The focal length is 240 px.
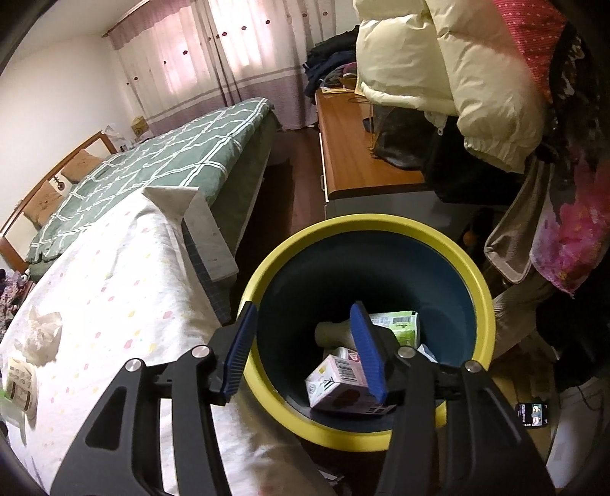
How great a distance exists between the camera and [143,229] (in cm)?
24.6

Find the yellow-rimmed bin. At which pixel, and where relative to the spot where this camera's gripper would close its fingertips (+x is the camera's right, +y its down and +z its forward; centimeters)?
[480,283], offset (16.4, -0.5, 4.0)

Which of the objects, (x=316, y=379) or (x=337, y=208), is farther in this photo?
(x=337, y=208)

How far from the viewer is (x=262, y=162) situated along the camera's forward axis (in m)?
1.44

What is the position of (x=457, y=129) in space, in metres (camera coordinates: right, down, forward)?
(0.199, -0.154, 0.223)

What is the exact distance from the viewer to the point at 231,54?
1914mm

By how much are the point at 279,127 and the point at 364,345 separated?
7.362ft

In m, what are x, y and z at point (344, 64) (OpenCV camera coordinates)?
(0.358, -1.598, 1.537)

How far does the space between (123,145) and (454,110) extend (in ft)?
11.74

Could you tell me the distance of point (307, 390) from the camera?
213 millimetres

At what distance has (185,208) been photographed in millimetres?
378

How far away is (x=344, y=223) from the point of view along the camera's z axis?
0.847 ft

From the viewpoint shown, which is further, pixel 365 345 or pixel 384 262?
pixel 384 262

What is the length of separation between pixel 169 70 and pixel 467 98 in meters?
3.32

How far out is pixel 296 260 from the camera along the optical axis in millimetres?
259

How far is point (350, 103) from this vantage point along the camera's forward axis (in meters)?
1.10

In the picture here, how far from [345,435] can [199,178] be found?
2.804 feet
